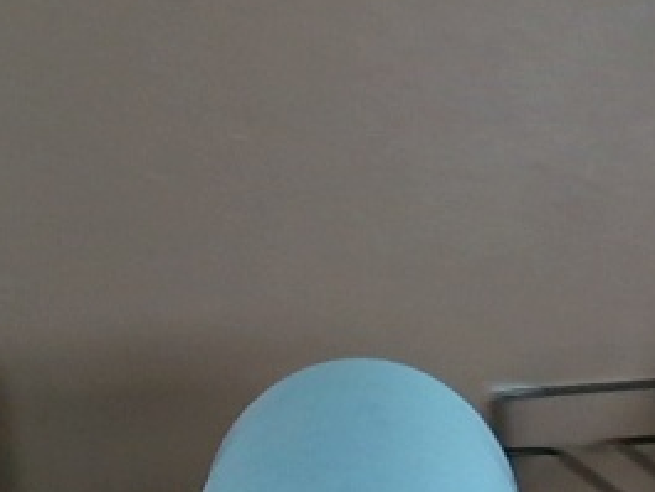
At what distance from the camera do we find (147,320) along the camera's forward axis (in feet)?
1.404

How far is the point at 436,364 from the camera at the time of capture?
1.416ft

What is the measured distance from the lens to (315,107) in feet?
1.399

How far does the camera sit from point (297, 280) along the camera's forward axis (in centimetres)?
42.9

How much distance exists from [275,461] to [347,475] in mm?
17

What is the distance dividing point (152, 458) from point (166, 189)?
0.392 ft

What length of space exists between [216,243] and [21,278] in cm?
8.5

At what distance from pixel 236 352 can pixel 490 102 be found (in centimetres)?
15.9

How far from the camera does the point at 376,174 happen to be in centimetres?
42.8

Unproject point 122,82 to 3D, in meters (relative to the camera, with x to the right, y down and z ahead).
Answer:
(-0.087, -0.069, 0.424)

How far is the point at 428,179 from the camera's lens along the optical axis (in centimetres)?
42.9

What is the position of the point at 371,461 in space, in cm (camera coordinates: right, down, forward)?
(0.8, 3.6, 15.8)

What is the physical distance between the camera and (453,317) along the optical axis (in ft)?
1.414

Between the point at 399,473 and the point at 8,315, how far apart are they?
31.0 centimetres

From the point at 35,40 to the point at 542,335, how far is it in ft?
0.839

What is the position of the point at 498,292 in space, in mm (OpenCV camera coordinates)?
(78, 22, 431)

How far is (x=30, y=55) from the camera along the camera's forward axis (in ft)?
1.386

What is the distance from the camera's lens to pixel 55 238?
1.397ft
